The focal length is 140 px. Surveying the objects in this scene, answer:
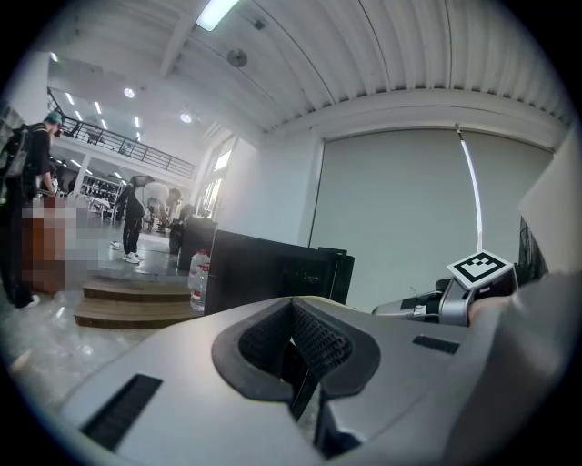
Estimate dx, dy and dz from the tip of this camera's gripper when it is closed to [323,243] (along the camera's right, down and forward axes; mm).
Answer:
(397, 117, 1676)

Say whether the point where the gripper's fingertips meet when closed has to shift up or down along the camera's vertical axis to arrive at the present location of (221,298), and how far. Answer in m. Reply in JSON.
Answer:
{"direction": "down", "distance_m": 0.145}

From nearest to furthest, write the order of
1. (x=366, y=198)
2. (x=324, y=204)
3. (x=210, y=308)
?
(x=210, y=308) < (x=366, y=198) < (x=324, y=204)

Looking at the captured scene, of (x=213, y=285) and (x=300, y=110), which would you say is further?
(x=300, y=110)

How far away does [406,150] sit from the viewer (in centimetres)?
132.8

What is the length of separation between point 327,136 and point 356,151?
0.62 metres

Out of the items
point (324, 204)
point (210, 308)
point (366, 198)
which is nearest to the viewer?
point (210, 308)

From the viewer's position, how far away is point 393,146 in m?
1.44

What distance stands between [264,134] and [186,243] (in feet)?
9.14

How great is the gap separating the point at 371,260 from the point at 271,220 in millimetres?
1516

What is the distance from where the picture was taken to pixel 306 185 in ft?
6.16

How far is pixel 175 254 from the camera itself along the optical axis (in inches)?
112.91

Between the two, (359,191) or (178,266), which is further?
(178,266)

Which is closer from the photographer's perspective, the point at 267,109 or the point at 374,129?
the point at 374,129

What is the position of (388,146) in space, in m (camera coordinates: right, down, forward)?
(1.313, -1.155, 1.482)

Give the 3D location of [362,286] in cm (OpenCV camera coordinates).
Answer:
(79.2, 63.3, 140.6)

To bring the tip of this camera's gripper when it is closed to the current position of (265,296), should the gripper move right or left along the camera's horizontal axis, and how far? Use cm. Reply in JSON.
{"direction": "left", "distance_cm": 9.5}

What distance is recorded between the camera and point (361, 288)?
55.40 inches

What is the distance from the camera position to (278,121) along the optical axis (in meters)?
2.32

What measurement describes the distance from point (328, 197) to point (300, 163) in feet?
2.33

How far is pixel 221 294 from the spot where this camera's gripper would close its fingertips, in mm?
352

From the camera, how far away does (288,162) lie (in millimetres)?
2190

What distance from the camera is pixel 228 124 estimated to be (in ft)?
6.93

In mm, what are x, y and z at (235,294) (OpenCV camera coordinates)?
(-170, 193, 377)

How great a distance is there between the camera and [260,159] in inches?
107.84

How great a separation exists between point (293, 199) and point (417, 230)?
5.286ft

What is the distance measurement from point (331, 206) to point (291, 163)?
100.9 centimetres
